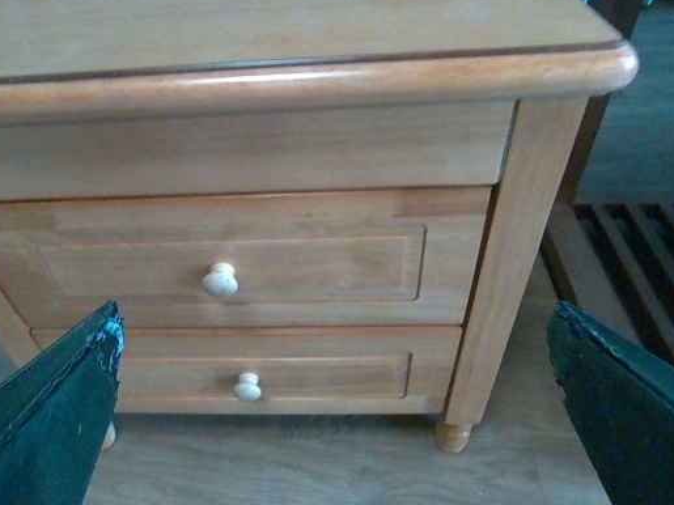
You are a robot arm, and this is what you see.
The estimated depth of the drawer located at (x=364, y=257) from the camera is 371 millimeters.
The round pale knob located at (x=219, y=283) is roughly 23 millimeters across.
From where the picture was taken, the round pale knob located at (x=219, y=283) is about 369 millimeters away.
